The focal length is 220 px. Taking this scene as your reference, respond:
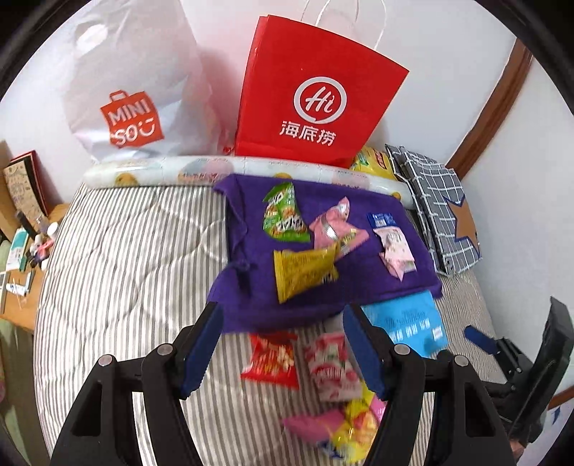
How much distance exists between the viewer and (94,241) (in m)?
0.222

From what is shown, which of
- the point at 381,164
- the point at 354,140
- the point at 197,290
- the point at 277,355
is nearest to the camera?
the point at 277,355

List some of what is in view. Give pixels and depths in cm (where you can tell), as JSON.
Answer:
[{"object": "white wall", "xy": [448, 46]}, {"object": "striped quilted mattress", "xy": [125, 258], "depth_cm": 22.7}, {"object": "cluttered wooden side table", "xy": [21, 251]}]

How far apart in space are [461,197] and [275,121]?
1.776 feet

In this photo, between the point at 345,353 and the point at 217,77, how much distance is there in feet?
1.513

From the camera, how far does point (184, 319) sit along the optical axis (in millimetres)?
213

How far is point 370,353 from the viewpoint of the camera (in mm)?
75

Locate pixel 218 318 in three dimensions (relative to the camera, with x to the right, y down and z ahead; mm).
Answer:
(-33, 35, 105)

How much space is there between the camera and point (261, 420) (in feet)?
0.572

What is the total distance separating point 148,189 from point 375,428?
16.49 inches

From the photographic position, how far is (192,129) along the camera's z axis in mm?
266

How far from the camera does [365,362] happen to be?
0.078 m

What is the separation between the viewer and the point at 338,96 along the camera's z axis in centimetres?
27.2

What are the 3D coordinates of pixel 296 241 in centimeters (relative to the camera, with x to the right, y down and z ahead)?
(1.9, -1.1, 30.5)

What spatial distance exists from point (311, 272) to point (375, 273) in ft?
0.441

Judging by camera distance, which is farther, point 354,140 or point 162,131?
point 354,140

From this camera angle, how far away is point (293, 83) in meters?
0.252

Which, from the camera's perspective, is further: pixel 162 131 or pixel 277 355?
pixel 162 131
